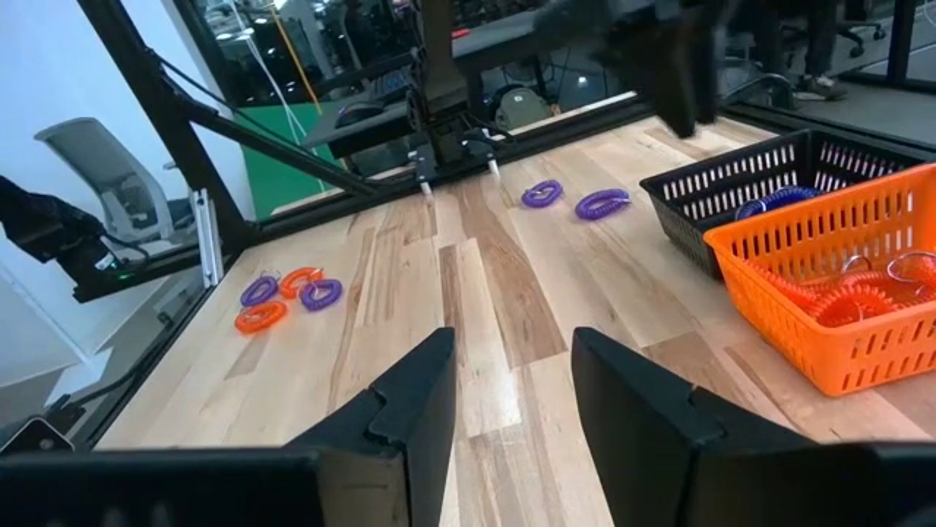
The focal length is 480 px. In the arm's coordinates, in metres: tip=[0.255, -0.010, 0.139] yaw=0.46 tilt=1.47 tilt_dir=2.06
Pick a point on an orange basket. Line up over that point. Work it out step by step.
Orange basket: at (872, 220)
Spot straight below the gripper: below the picture
Error right in the picture ≈ 0.220 m
Error up in the picture ≈ 0.196 m
Picture right, in the arm's axes = (cos(yaw), sin(yaw)) = (cos(0.46), sin(0.46)) = (0.896, 0.444)
Picture up, in the arm's axes = (-sin(yaw), cos(yaw)) = (-0.444, 0.896)
Move = error right * picture right + error up * picture up = 0.220 * (0.896, 0.444) + 0.196 * (-0.444, 0.896) = (0.110, 0.273) m
Target = tip + move = (0.255, -0.010) + (0.110, 0.273) = (0.365, 0.263) m
Distance to move = sqrt(0.110^2 + 0.273^2) = 0.294 m
Lined up before the move (within 0.02 m)? 0.294 >= 0.02, so no
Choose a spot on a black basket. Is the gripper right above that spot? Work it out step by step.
Black basket: at (824, 161)
Spot straight below the gripper: below the picture
Error right in the picture ≈ 0.252 m
Error up in the picture ≈ 0.295 m
Picture right, in the arm's axes = (cos(yaw), sin(yaw)) = (cos(0.46), sin(0.46)) = (0.896, 0.444)
Picture up, in the arm's axes = (-sin(yaw), cos(yaw)) = (-0.444, 0.896)
Move = error right * picture right + error up * picture up = 0.252 * (0.896, 0.444) + 0.295 * (-0.444, 0.896) = (0.095, 0.376) m
Target = tip + move = (0.255, -0.010) + (0.095, 0.376) = (0.350, 0.366) m
Distance to move = sqrt(0.095^2 + 0.376^2) = 0.388 m
Lined up (within 0.02 m)? 0.388 >= 0.02, so no
